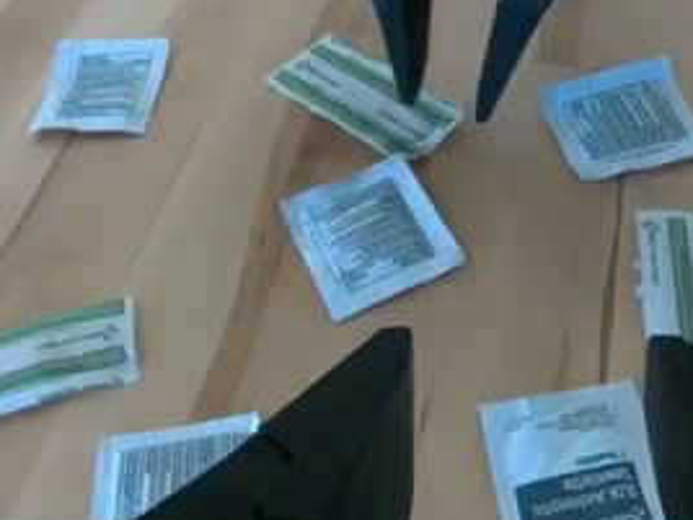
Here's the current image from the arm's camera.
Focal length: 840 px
Weighing pixel [508, 397] against pixel [252, 89] for camera distance, the nearer is pixel [508, 397].
Between pixel [169, 252] and pixel [508, 397], the distance is 13.8 centimetres.
The vector from pixel [691, 208] to pixel [252, 89] has a length of 19.2 centimetres.
